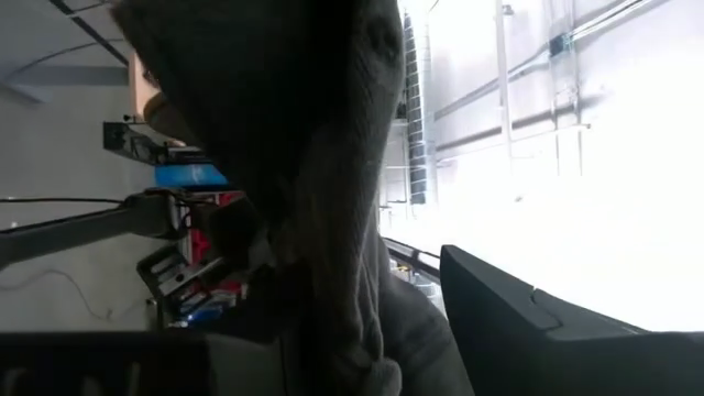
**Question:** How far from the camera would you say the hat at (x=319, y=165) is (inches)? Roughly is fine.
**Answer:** 3 in.

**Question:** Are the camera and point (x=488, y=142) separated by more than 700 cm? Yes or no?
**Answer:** No.

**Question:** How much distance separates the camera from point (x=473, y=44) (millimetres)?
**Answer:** 3497 mm.

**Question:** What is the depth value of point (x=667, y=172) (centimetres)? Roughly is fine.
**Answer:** 182 cm.

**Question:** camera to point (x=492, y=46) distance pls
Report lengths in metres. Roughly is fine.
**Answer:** 3.23 m.

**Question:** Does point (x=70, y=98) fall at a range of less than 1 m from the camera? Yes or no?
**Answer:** No.

